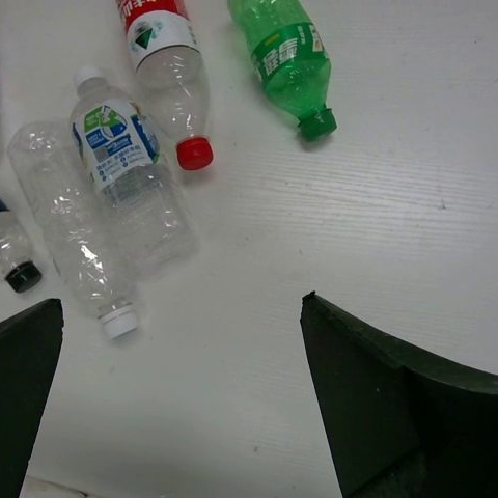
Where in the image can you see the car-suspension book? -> not in the image
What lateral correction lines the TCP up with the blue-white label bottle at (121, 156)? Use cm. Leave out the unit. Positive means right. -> -5.6
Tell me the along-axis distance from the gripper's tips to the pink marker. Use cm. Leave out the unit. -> pink marker not found
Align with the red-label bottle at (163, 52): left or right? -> left
